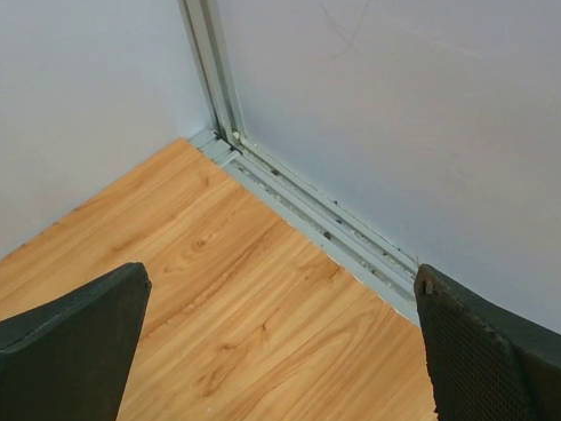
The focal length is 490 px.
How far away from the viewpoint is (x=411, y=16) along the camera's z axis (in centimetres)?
34.6

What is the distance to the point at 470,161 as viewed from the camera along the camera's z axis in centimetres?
38.9

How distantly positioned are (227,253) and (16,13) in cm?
29.4

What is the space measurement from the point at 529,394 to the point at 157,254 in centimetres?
49.6

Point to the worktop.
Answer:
[272,332]

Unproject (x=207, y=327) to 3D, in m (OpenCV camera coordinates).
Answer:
(-0.071, 0.114, 0.480)

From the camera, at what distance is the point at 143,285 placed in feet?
0.495

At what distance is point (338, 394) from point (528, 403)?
0.379 meters

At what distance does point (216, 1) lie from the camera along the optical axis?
20.54 inches

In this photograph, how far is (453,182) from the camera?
42.1cm

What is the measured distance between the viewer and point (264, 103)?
0.588m

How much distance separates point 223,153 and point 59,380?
0.562 metres

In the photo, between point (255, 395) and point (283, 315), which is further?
point (283, 315)

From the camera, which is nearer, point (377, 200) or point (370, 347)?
point (370, 347)

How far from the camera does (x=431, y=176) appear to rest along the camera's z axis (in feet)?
1.432

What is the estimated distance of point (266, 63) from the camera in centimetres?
52.7

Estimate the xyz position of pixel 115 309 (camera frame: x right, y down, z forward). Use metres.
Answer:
(-0.043, 0.026, 0.128)

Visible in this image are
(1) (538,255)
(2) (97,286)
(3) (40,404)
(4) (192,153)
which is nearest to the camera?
(3) (40,404)
